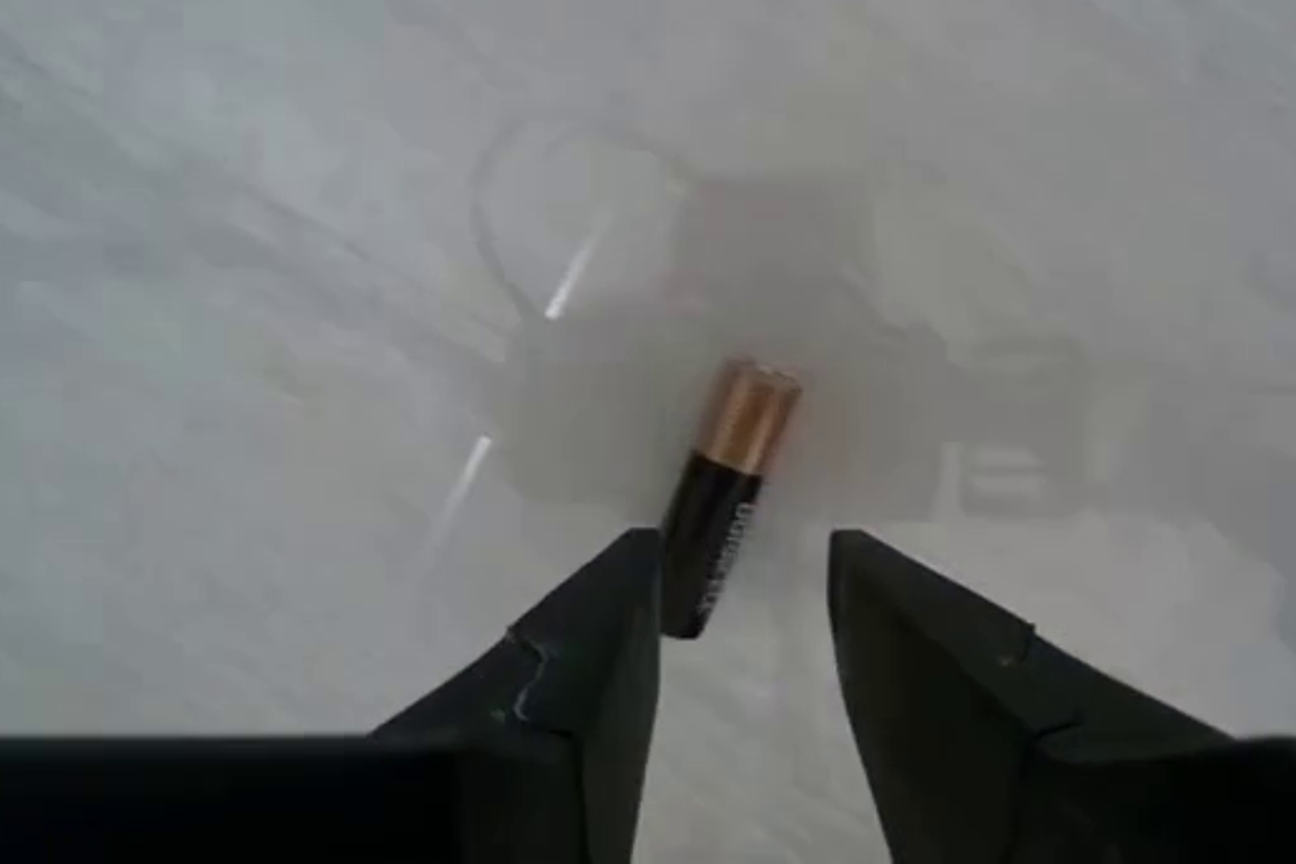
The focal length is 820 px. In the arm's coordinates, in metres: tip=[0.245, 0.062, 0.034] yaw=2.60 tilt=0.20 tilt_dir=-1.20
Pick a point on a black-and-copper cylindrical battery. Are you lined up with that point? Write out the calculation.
Black-and-copper cylindrical battery: pixel (757, 390)
Going straight down, the gripper lands at: (765, 479)
Error right in the image ≈ -0.002 m
Error up in the image ≈ 0.015 m
Image right, in the arm's axes = (cos(yaw), sin(yaw)) = (cos(2.60), sin(2.60)) = (-0.857, 0.516)
Image up, in the arm's axes = (-sin(yaw), cos(yaw)) = (-0.516, -0.857)
Move = error right · image right + error up · image up = -0.002 · (-0.857, 0.516) + 0.015 · (-0.516, -0.857) = (-0.006, -0.014) m
New position = tip + move = (0.245, 0.062) + (-0.006, -0.014) = (0.239, 0.048) m
Distance to move = √((-0.006)² + (-0.014)²) = 0.015 m
Lined up (within 0.02 m)? 0.015 < 0.02, so yes
